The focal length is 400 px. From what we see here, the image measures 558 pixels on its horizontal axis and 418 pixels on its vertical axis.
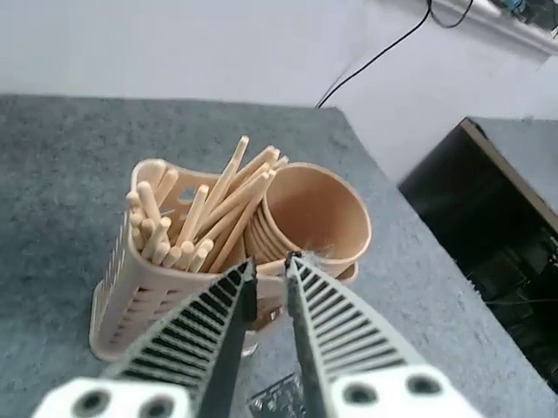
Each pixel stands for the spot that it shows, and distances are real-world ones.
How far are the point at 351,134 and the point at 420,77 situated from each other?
150mm

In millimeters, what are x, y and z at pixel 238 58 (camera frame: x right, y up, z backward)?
(-42, 187, -509)

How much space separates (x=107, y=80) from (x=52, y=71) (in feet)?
0.184

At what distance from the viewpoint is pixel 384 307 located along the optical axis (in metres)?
0.491

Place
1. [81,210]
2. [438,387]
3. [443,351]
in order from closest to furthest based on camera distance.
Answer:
[438,387] → [81,210] → [443,351]

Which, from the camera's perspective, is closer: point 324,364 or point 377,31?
point 324,364

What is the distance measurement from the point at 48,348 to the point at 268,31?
15.98 inches

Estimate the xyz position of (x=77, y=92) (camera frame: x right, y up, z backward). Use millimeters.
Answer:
(-220, 126, -450)

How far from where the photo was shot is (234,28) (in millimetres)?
465

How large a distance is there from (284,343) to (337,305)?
312 millimetres

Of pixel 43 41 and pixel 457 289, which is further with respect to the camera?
pixel 457 289

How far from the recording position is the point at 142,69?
0.462m

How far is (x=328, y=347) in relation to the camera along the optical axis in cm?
8.8

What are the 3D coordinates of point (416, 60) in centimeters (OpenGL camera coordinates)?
(23.4, 23.1, -64.0)

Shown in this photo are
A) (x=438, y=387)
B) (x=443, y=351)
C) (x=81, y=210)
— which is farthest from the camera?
(x=443, y=351)

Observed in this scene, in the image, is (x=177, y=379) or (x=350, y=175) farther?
(x=350, y=175)

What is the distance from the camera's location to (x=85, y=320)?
0.316 meters

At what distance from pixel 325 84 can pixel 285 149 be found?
0.132 m

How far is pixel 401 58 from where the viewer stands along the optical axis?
0.624 metres

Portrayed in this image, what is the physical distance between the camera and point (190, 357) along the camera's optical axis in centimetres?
8.8

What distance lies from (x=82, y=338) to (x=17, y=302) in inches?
2.13

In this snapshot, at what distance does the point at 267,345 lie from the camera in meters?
0.382

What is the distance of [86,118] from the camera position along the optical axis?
1.378ft
